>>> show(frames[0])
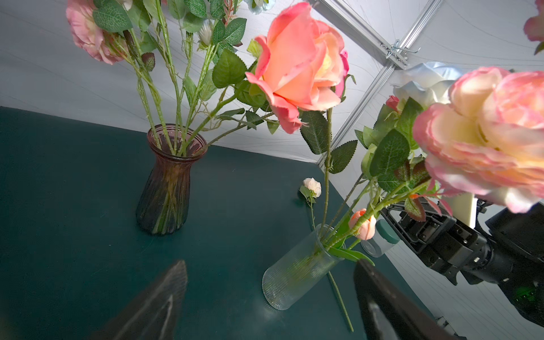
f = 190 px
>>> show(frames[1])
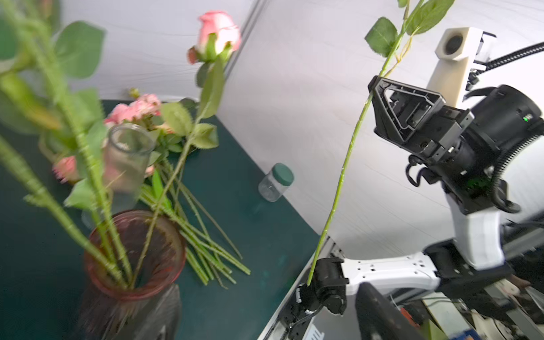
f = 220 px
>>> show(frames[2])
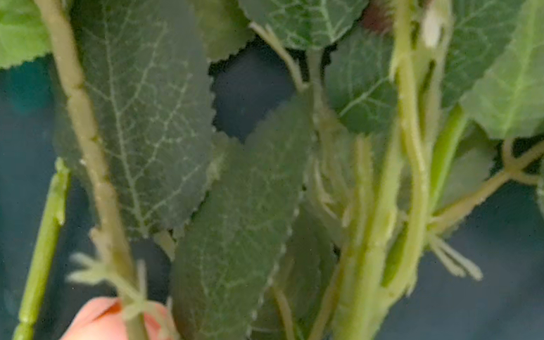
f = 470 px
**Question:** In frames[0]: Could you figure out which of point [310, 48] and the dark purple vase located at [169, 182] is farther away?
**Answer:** dark purple vase located at [169, 182]

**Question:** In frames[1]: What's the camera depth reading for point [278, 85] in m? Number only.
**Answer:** 0.854

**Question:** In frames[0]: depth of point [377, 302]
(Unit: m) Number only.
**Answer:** 0.078

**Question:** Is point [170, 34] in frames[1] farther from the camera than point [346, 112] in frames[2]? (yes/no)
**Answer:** yes

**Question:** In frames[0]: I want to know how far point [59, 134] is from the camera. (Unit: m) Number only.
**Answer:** 0.486

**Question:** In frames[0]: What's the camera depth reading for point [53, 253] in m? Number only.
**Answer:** 0.319

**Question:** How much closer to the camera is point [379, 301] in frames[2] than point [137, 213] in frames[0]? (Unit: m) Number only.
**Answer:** 0.301

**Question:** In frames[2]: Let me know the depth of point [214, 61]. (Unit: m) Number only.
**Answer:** 0.128

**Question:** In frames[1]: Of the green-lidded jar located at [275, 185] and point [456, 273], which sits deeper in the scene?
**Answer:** green-lidded jar located at [275, 185]

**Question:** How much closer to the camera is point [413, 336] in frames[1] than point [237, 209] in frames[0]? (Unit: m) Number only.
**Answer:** 0.500

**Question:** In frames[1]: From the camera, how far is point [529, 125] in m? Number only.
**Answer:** 0.276

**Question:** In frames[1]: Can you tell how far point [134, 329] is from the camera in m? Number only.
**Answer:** 0.067

